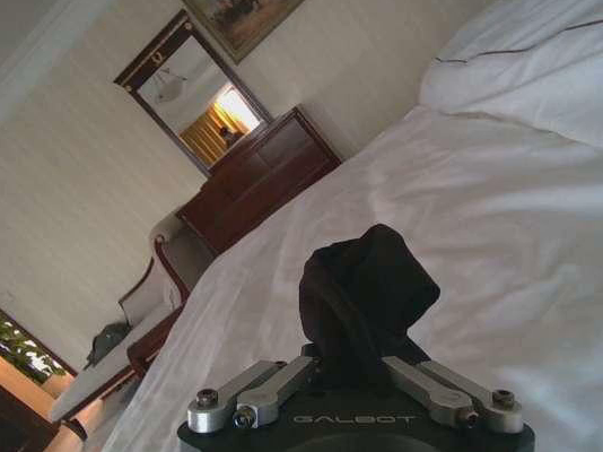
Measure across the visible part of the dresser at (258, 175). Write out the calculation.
Real size ≈ 115.2 cm
Edge pixels: (191, 227), (316, 132)
Size in the image = √((316 − 191)² + (227 − 132)²) = 157 px
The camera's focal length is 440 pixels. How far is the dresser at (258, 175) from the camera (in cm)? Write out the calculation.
Depth = focal length × real size / size in the image = 440 × 115.2 / 157 = 322.9 cm
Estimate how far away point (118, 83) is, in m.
3.304
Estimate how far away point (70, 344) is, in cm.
415.9
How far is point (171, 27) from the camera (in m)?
3.189
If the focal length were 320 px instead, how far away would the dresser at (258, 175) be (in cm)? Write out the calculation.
Depth = focal length × real size / size in the image = 320 × 115.2 / 157 = 234.8 cm
